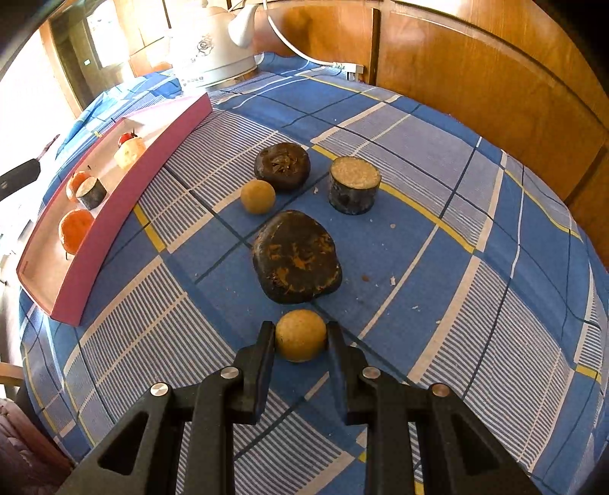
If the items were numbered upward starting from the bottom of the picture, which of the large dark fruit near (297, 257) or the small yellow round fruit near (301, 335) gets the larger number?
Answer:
the large dark fruit
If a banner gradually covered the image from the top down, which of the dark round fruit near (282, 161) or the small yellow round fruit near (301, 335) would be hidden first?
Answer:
the dark round fruit
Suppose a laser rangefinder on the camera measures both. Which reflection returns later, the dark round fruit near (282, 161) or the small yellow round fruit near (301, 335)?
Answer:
the dark round fruit
